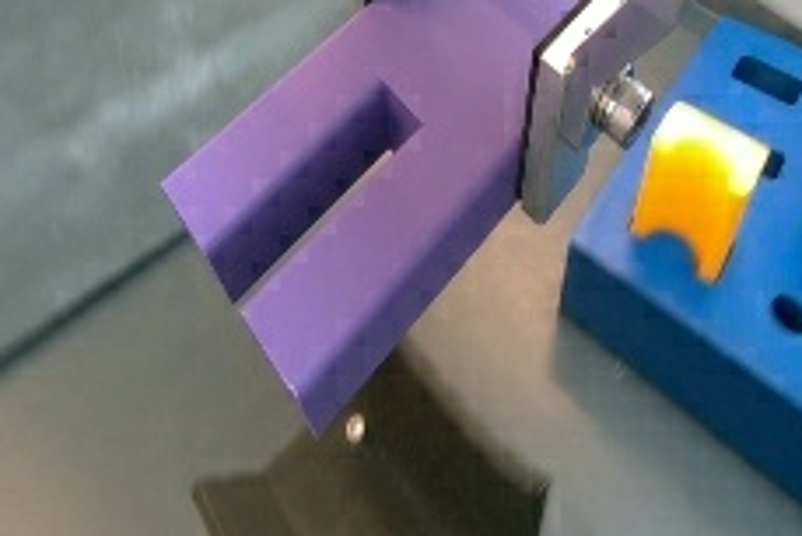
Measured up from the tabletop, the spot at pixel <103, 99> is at 6.4 cm.
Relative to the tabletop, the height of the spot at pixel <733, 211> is 8.8 cm.
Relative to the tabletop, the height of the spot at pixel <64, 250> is 2.4 cm.
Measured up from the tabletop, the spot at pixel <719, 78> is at 4.9 cm.
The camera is 27.9 cm above the tabletop.
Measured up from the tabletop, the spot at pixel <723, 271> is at 4.9 cm.
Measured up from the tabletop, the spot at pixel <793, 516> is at 0.0 cm.
